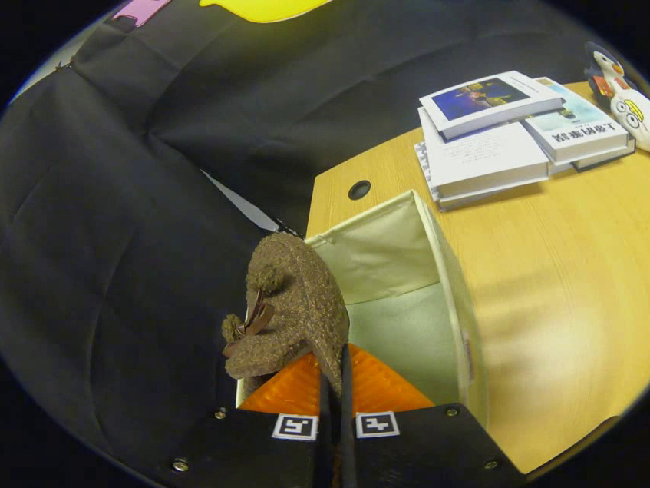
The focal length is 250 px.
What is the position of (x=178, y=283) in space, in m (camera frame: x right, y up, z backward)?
(-0.437, -0.133, -0.652)

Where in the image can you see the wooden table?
(575, 286)

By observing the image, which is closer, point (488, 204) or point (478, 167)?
point (478, 167)

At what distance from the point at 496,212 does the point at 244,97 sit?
667 millimetres

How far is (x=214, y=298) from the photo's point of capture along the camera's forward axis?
726mm

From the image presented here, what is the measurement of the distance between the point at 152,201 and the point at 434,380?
2.750ft

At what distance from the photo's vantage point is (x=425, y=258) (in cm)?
24.8

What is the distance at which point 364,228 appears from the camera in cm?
22.9

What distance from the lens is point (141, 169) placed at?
2.008ft

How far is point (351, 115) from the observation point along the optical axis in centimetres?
57.7

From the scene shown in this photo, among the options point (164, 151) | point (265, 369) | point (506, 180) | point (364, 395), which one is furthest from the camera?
point (164, 151)

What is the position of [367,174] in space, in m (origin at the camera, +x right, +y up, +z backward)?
(0.097, 0.181, -0.550)

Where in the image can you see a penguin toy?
(632,105)

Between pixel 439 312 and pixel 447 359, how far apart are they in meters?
0.07

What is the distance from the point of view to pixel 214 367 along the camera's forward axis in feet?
2.02

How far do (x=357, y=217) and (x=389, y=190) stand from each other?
0.28 meters

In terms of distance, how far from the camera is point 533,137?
0.740ft

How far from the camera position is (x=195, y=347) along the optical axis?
1.994ft

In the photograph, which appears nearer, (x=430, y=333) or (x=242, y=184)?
(x=430, y=333)

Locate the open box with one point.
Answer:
[452,286]
